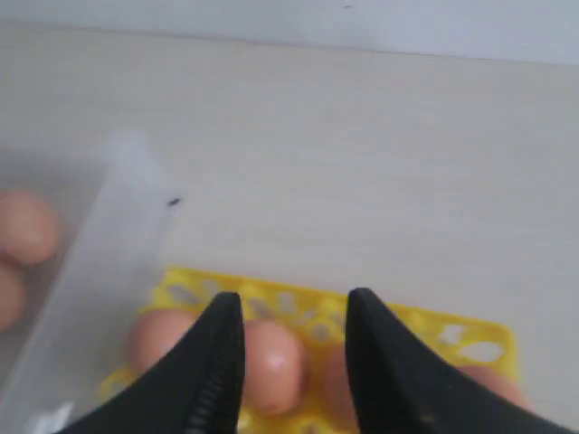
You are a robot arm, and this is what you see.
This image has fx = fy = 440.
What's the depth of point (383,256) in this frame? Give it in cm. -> ~29.6 cm
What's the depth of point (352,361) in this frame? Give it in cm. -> ~10.7 cm
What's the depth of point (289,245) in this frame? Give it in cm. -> ~30.3 cm
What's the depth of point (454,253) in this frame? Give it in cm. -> ~29.4 cm
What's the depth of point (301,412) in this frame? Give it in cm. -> ~20.6 cm
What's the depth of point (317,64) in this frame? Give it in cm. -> ~38.9 cm
